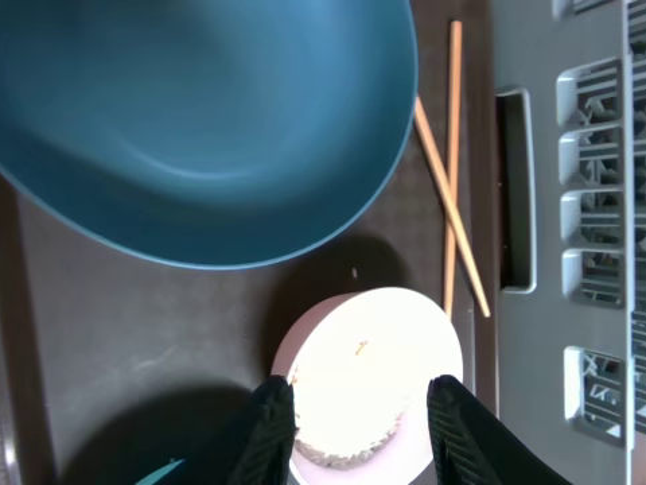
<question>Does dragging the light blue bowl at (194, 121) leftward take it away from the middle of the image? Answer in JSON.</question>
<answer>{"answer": "yes"}</answer>
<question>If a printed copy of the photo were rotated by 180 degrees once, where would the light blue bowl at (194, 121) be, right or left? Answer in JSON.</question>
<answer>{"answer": "right"}</answer>
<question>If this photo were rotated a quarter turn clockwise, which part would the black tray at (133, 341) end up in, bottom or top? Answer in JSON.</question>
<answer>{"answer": "top"}</answer>
